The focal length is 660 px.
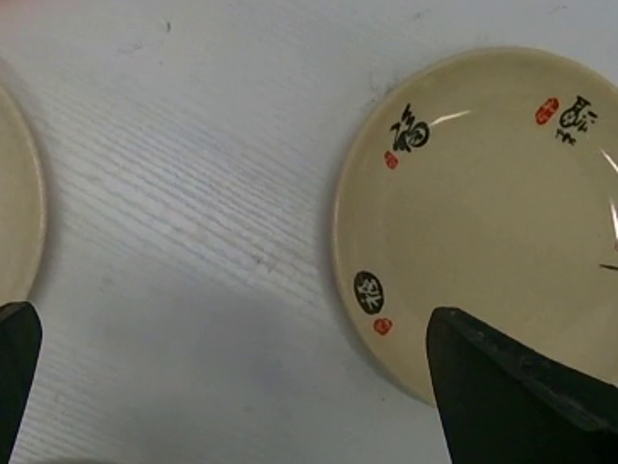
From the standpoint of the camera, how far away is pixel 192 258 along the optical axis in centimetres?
26.1

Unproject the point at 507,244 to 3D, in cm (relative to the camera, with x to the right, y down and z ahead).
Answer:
(8.3, 0.5, 28.5)

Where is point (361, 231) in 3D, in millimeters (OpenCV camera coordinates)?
(21, 0, 268)

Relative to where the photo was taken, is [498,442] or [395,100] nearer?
[498,442]

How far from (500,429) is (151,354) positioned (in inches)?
6.85

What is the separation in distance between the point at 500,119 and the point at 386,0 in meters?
0.069

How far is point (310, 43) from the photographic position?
27.4 centimetres

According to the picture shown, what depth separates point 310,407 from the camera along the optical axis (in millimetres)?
267

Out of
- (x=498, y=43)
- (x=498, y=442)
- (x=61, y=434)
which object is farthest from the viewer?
(x=498, y=43)

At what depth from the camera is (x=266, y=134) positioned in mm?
269

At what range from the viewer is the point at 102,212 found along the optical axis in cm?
25.5

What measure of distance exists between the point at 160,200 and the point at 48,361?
76mm

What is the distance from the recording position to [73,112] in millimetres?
254

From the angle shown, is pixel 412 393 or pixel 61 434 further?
pixel 412 393

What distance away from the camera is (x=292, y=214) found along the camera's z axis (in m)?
0.269

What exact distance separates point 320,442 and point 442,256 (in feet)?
0.298

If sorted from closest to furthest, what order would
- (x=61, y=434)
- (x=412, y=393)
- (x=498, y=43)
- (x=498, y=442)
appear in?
(x=498, y=442)
(x=61, y=434)
(x=412, y=393)
(x=498, y=43)

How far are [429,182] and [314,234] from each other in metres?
0.053

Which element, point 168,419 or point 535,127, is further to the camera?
point 535,127

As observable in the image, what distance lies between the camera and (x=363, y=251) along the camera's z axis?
0.268 m

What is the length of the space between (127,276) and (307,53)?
0.116 meters

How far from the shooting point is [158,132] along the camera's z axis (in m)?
0.260

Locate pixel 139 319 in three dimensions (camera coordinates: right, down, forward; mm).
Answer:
(-67, 34, 255)
